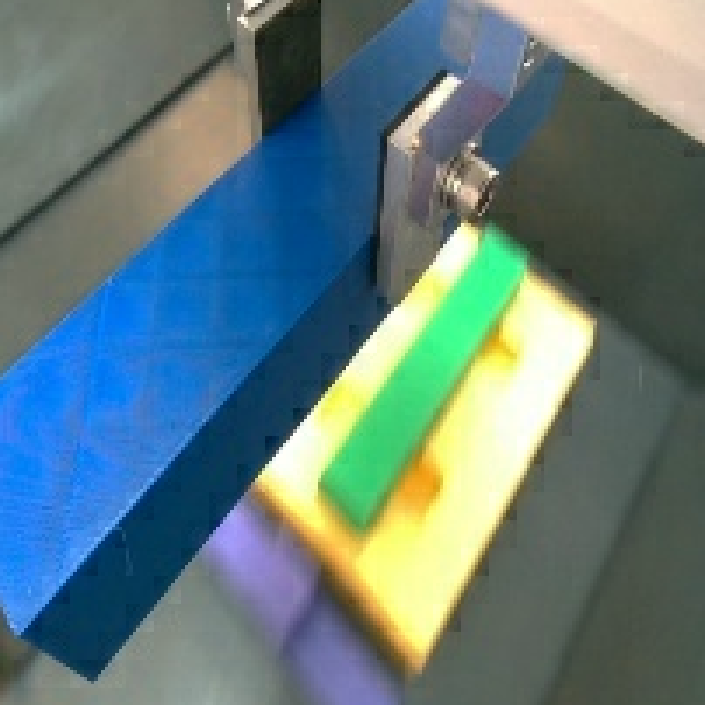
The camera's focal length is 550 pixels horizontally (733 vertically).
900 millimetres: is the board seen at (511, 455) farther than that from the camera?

No

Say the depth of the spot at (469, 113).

109 millimetres

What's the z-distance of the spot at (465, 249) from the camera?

455 millimetres

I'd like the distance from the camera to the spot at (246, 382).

107 millimetres

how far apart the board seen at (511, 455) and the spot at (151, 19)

495 millimetres

